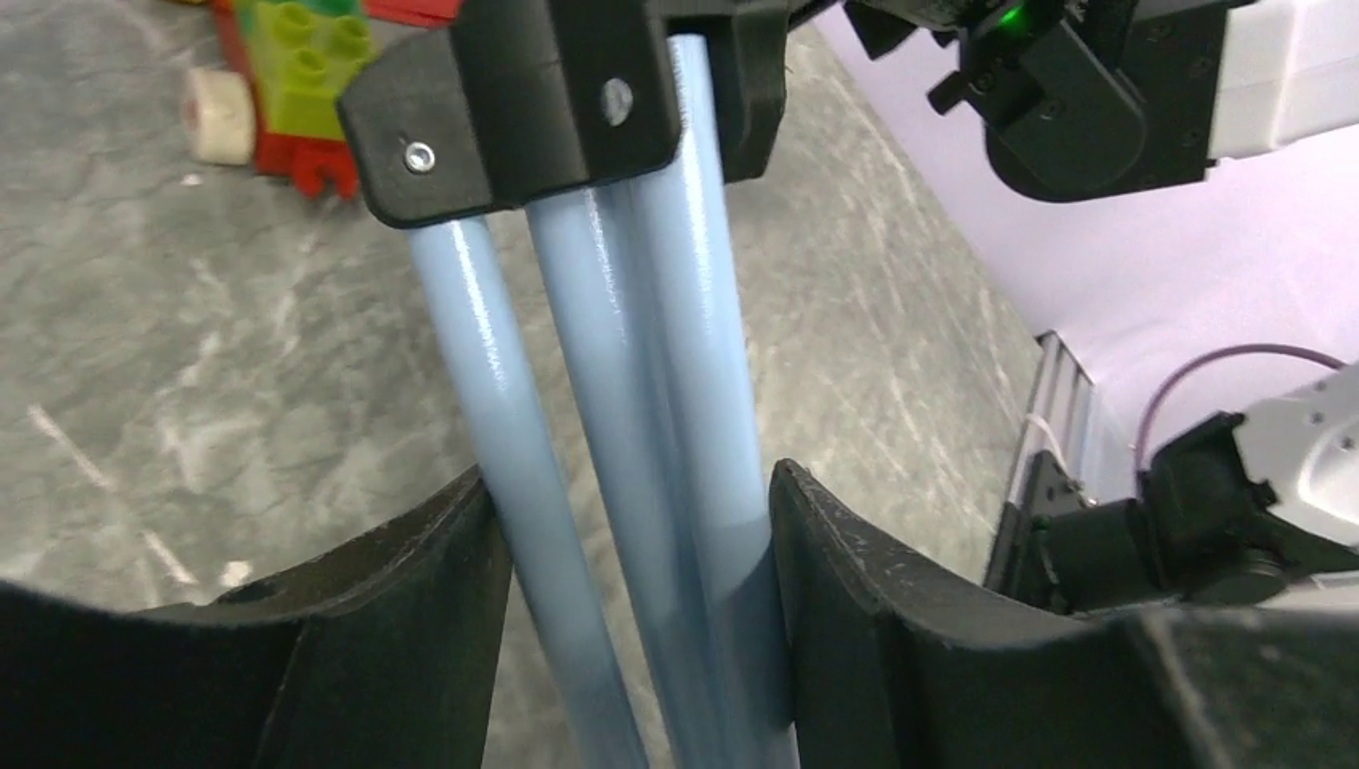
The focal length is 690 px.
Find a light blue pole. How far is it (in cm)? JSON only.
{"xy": [451, 247], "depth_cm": 10.5}
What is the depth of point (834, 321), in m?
0.416
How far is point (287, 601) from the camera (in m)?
0.072
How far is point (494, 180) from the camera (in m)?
0.102
